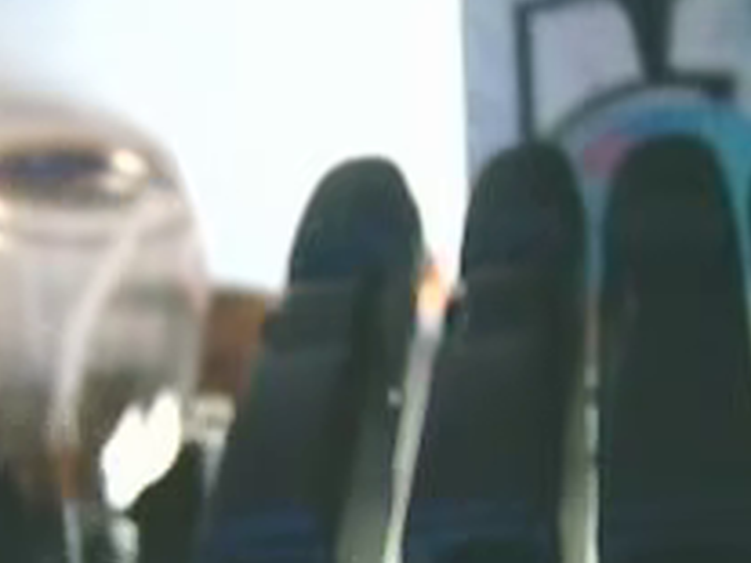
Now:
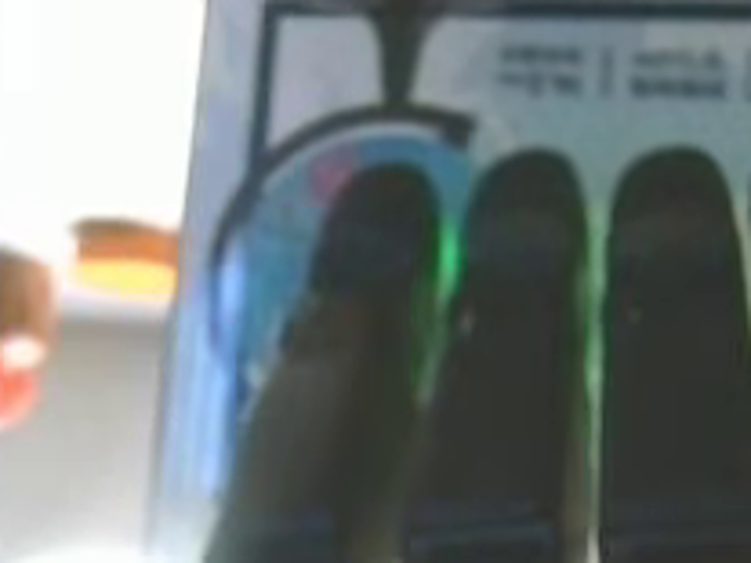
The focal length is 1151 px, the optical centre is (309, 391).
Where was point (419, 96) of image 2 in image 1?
[676, 62]
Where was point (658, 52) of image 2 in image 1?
out of view
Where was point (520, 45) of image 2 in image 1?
out of view
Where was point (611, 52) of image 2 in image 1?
out of view
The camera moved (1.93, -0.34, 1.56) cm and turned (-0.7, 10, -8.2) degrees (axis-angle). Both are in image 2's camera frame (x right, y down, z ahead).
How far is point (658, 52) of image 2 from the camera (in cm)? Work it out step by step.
Same point in image 1: out of view, so can't triangulate
Estimated depth: about 19.7 cm
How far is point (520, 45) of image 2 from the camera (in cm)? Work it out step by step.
Same point in image 1: out of view, so can't triangulate
Estimated depth: about 20.1 cm
